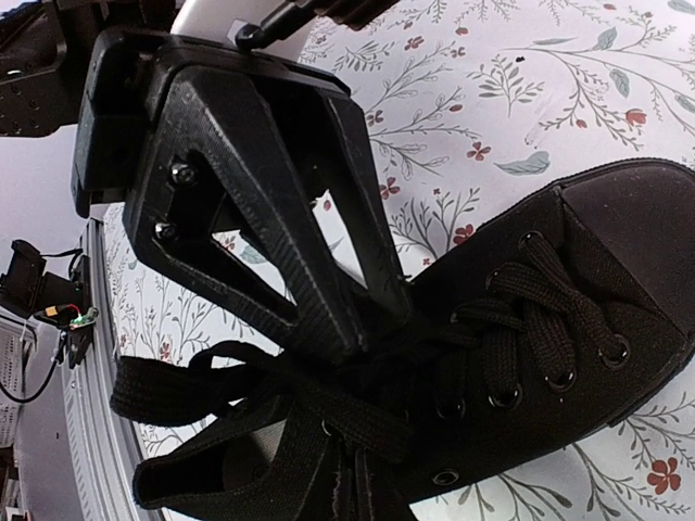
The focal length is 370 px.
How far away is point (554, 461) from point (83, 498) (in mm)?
438

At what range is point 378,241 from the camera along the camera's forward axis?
105 millimetres

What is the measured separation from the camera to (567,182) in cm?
11.8

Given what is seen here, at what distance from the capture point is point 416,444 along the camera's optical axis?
0.096 m

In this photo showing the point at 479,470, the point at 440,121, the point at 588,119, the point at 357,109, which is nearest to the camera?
the point at 479,470

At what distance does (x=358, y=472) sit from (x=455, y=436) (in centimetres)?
3.2

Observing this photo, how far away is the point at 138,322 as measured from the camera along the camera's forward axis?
311 millimetres

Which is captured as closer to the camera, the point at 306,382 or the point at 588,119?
the point at 306,382

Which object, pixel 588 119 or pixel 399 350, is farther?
pixel 588 119

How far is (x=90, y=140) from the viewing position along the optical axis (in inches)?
3.18

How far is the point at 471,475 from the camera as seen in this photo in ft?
0.301

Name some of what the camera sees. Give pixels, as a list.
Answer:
- black lace (273,385)

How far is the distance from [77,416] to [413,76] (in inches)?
19.35

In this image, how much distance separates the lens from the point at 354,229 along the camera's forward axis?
0.110 metres

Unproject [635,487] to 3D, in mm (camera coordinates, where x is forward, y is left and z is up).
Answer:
(87, -103, -83)

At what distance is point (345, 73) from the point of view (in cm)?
28.1

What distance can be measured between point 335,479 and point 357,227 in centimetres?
6.9

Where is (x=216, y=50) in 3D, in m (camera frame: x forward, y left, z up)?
(0.094, 0.040, 0.062)
